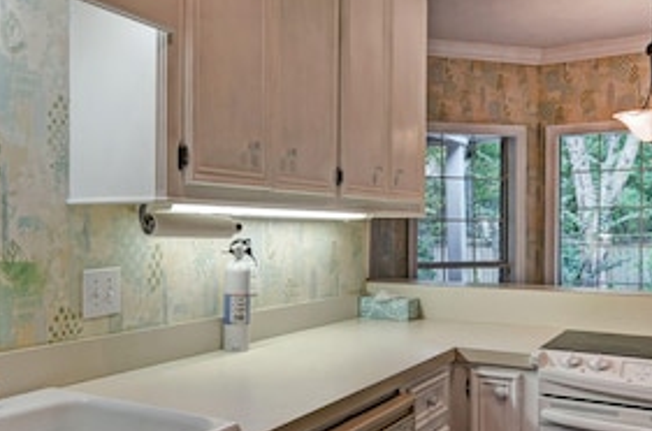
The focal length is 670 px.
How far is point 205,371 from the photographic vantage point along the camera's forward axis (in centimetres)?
174

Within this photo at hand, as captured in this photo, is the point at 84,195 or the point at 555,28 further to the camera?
the point at 555,28

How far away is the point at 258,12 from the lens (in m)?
1.70

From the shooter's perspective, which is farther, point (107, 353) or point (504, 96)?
point (504, 96)

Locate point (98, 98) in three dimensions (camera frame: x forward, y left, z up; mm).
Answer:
(1514, 529, 270)

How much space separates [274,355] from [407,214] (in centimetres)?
92

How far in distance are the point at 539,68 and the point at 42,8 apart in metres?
4.16

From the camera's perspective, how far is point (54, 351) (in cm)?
148

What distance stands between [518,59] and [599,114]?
0.69 m

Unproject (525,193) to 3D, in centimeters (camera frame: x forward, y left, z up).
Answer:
(490, -142, 15)

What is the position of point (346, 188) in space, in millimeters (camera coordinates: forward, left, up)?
(2147, -61, 84)

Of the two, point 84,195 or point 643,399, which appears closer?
point 84,195

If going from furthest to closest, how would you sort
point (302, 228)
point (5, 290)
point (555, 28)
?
1. point (555, 28)
2. point (302, 228)
3. point (5, 290)

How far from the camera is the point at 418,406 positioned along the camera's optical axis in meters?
1.98

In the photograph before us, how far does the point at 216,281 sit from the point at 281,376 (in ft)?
1.50

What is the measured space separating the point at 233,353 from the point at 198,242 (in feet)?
1.17

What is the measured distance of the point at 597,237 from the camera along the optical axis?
16.1 feet

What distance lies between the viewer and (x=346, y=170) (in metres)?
2.15

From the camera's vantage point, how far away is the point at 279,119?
5.89 feet

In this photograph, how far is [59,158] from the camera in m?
1.53

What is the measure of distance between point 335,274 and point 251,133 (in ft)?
4.05

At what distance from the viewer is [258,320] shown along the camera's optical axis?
2.25m

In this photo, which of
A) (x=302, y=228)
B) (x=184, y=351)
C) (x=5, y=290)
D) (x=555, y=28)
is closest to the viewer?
(x=5, y=290)
